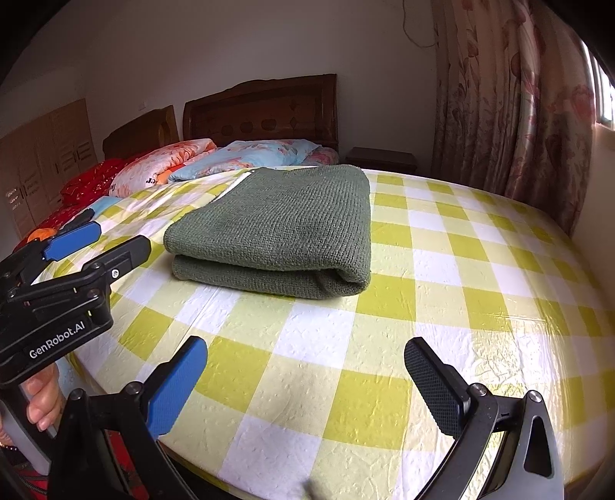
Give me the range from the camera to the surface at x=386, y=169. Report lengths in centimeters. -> 137.7 centimeters.
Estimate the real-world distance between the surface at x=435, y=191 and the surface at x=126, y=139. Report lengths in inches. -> 125.5 inches.
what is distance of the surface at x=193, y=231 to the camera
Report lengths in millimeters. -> 224 millimeters.
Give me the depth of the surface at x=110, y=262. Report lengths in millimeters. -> 98 millimeters.
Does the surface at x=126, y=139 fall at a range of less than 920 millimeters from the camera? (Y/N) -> N.
